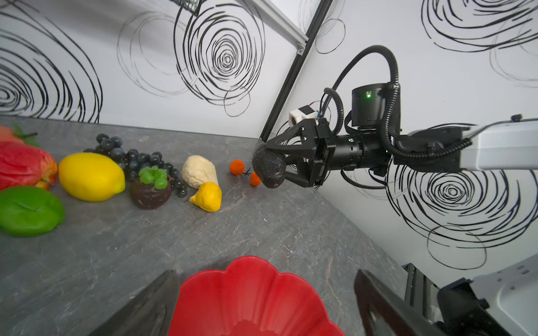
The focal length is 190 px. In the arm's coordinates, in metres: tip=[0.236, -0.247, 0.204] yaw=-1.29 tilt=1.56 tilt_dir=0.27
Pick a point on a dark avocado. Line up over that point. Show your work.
Dark avocado: pixel (269, 171)
Going straight down, the gripper lands: below the image
Gap right in the image ≈ 0.025 m
Gap up in the image ≈ 0.197 m
Image right, in the arm's axes = (cos(yaw), sin(yaw)) = (cos(-1.29), sin(-1.29)) = (0.277, -0.961)
Image up, in the arm's axes = (-sin(yaw), cos(yaw)) = (0.961, 0.277)
Move = gap right × image right + gap up × image up = 0.025 × (0.277, -0.961) + 0.197 × (0.961, 0.277) = (0.196, 0.031) m
Goal = tip + move = (0.236, -0.247) + (0.196, 0.031) = (0.432, -0.216) m
Length of the move = √(0.196² + 0.031²) = 0.198 m
Already lined up (within 0.02 m)? 0.198 ≥ 0.02, so no
